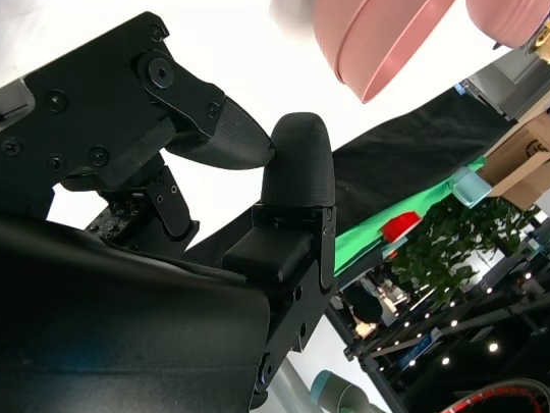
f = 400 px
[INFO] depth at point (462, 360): 4497 millimeters
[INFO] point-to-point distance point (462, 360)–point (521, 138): 3578 millimeters
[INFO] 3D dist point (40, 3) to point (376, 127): 812 millimeters
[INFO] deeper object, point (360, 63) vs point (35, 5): point (360, 63)
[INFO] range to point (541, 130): 1719 millimeters
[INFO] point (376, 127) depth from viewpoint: 912 millimeters
